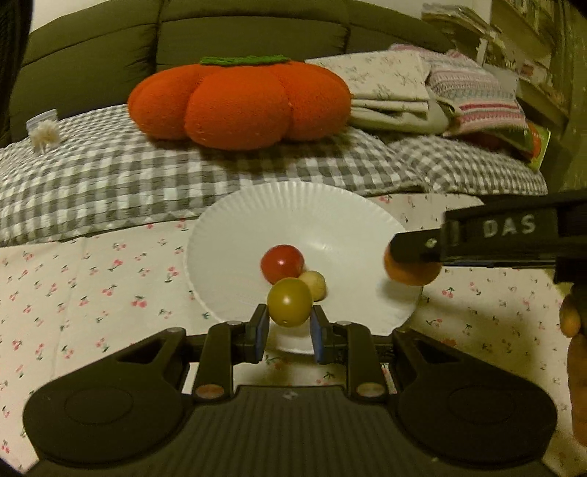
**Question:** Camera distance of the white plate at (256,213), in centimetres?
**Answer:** approx. 28.7cm

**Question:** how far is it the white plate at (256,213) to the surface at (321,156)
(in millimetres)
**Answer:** approx. 145mm

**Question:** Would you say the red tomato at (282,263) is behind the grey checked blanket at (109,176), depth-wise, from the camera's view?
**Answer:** no

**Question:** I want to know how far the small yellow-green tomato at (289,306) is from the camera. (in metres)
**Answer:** approx. 0.145m

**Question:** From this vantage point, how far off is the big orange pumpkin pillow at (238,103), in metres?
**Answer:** approx. 0.275m

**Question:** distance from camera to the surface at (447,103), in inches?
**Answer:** approx. 18.2in

